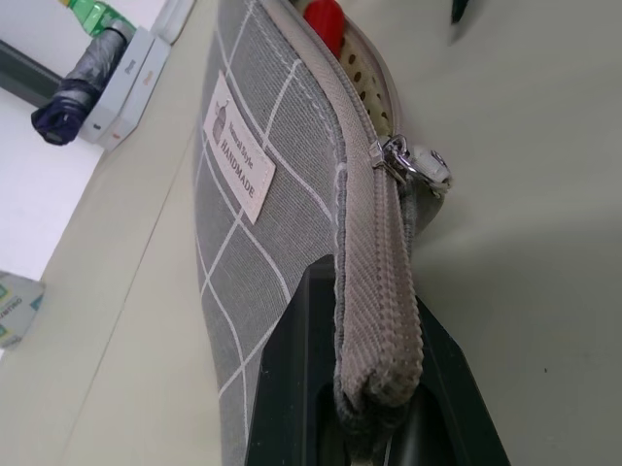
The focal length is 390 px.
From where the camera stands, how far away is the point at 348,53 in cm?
12.3

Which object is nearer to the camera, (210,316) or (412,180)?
(412,180)

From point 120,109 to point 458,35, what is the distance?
0.507m

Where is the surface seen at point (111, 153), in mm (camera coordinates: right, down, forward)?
(-308, -126, 587)

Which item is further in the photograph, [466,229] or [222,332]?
[222,332]

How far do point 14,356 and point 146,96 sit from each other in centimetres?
38.9

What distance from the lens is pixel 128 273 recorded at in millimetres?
318

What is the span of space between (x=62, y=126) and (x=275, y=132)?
1.544ft

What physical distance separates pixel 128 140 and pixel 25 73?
0.428m

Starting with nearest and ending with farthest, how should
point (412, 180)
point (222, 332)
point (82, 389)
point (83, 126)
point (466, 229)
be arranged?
point (412, 180)
point (466, 229)
point (222, 332)
point (82, 389)
point (83, 126)

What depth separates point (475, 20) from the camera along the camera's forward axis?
0.482 ft

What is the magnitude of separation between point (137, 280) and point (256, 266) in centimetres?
20.4

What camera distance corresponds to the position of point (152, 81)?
1.869ft

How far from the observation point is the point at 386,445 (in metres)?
0.061

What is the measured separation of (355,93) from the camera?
0.092 m

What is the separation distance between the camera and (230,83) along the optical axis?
148 mm

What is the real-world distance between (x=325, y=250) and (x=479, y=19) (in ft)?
0.380

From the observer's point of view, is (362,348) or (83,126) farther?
(83,126)

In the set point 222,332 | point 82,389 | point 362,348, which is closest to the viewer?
point 362,348

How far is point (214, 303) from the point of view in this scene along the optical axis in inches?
6.40

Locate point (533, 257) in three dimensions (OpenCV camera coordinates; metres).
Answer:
(0.057, 0.006, 0.097)

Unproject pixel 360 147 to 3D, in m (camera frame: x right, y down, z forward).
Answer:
(0.011, -0.019, 0.082)

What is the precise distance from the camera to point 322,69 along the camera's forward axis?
3.84 inches
